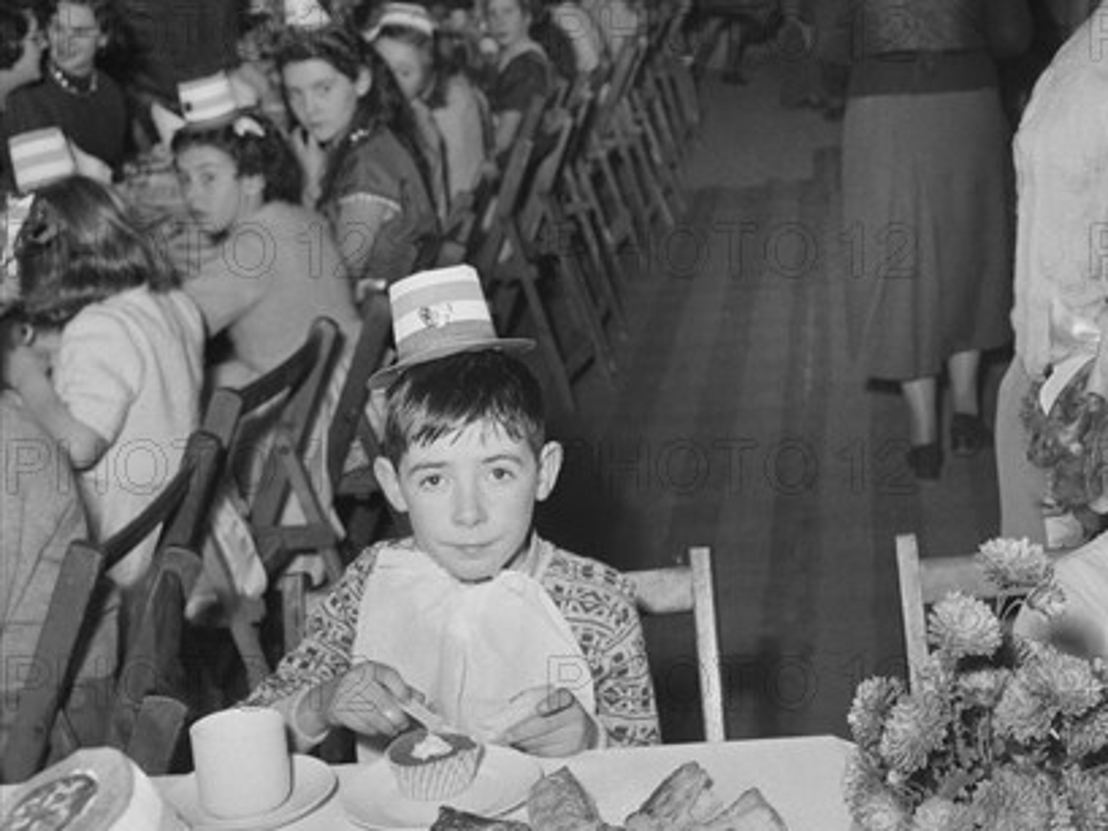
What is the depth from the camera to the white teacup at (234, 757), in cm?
217.4
